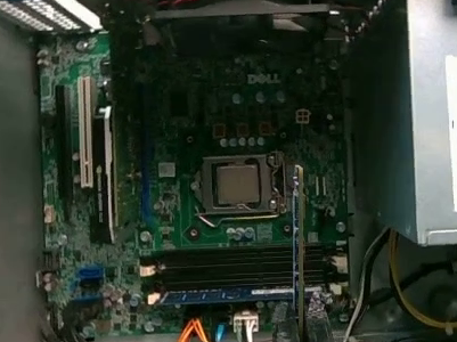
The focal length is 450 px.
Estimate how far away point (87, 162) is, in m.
0.347
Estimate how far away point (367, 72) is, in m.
0.318
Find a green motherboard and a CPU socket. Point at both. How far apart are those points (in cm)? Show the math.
Green motherboard: pixel (172, 151), depth ≈ 36.3 cm
CPU socket: pixel (233, 185), depth ≈ 35.8 cm
Gap in the image plane ≈ 5.6 cm
Depth gap = 36.3 - 35.8 = 0.5 cm
Distance = √(gap in the image plane² + depth gap²) = √(5.6² + 0.5²) = 5.6 cm
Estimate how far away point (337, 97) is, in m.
0.368
